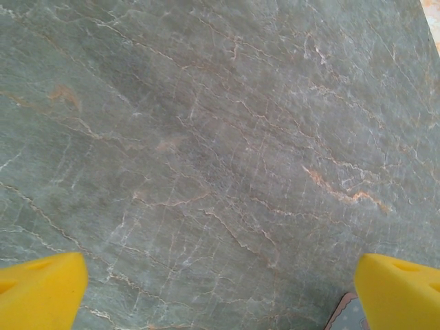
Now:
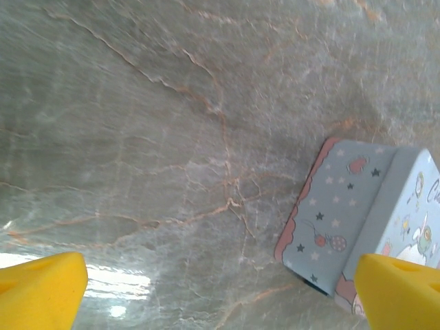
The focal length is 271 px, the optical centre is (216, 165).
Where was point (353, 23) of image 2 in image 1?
[370, 213]
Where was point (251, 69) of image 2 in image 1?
[298, 242]
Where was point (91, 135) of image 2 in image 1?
[204, 274]
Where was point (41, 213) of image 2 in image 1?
[166, 317]
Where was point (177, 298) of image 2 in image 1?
out of view
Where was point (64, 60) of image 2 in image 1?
[204, 234]
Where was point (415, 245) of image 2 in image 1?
out of view
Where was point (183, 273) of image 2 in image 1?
out of view
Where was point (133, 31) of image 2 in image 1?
[239, 220]
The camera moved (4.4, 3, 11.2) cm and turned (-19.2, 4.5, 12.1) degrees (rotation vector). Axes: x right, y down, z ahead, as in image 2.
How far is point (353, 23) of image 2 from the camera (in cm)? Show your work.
Same point in image 1: (370, 213)
Lens distortion: small
Corrected for the turn = (370, 213) rotated by (19.2, -4.5, -12.1) degrees = (342, 91)
Disparity in y = 91 - 23 = 68 px
Pixels from centre = 91 - 165 = -74 px
Depth = (focal length * move down - pixels from centre * move ahead) / disparity = (271 * 3 - (-74) * 11.2) / 68 = (813 - (-828.8)) / 68 = 1641.8 / 68 = 24.1 cm
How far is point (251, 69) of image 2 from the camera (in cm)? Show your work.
Same point in image 1: (298, 242)
Lens distortion: small
Corrected for the turn = (298, 242) rotated by (19.2, -4.5, -12.1) degrees = (278, 134)
Disparity in y = 134 - 69 = 65 px
Pixels from centre = 134 - 165 = -31 px
Depth = (focal length * move down - pixels from centre * move ahead) / disparity = (271 * 3 - (-31) * 11.2) / 65 = (813 - (-347.2)) / 65 = 1160.2 / 65 = 17.8 cm
